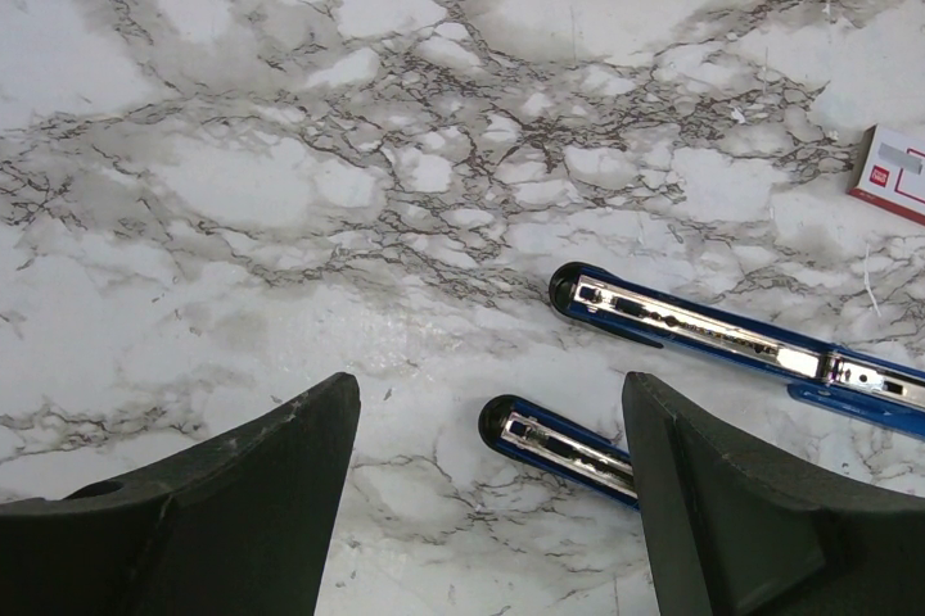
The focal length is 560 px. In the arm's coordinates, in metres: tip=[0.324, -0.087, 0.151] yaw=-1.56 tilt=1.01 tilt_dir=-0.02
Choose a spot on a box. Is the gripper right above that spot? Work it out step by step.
Box: pixel (921, 182)
Where the gripper would land: (489, 389)
Error right in the image ≈ 0.232 m
Error up in the image ≈ 0.110 m
Image right, in the arm's axes = (cos(yaw), sin(yaw)) = (cos(-1.56), sin(-1.56)) = (0.011, -1.000)
Image up, in the arm's axes = (-sin(yaw), cos(yaw)) = (1.000, 0.011)
Move = error right × image right + error up × image up = 0.232 × (0.011, -1.000) + 0.110 × (1.000, 0.011) = (0.113, -0.231) m
New position = tip + move = (0.324, -0.087) + (0.113, -0.231) = (0.437, -0.318) m
Distance to move = √(0.113² + (-0.231)²) = 0.257 m
Lined up (within 0.02 m)? 0.257 ≥ 0.02, so no
